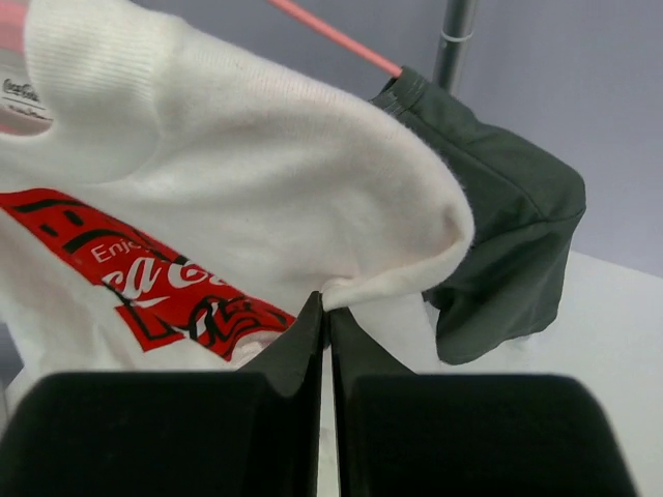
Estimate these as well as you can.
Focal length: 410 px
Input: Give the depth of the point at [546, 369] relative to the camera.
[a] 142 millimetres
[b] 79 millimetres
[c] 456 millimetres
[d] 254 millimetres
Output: [c]
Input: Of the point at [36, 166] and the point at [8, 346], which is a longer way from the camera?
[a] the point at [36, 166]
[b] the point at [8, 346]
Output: [b]
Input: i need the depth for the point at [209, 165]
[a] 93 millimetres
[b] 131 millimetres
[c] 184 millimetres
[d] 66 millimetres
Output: [b]
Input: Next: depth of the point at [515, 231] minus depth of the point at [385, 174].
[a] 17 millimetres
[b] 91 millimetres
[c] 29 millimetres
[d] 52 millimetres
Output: [b]
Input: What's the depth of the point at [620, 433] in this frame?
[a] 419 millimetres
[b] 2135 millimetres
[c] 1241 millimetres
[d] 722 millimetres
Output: [a]
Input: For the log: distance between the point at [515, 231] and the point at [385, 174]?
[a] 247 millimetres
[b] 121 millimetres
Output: [b]
